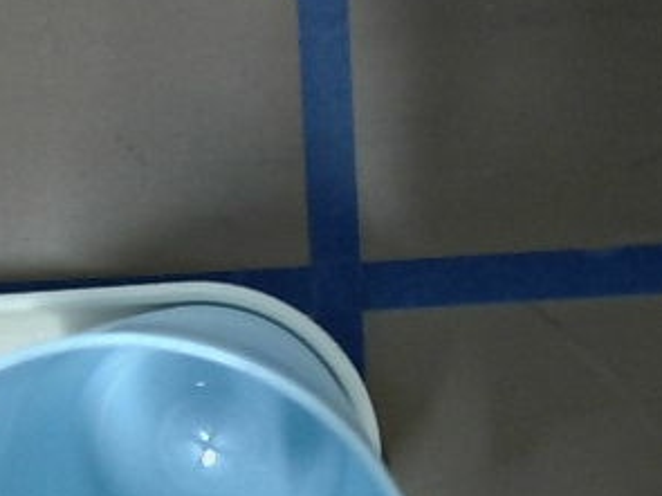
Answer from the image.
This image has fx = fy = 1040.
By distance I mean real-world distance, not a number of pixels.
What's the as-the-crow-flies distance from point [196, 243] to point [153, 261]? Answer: approx. 1 cm
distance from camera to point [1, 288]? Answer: approx. 21 cm
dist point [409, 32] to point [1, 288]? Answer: approx. 10 cm
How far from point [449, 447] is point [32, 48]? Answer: approx. 11 cm
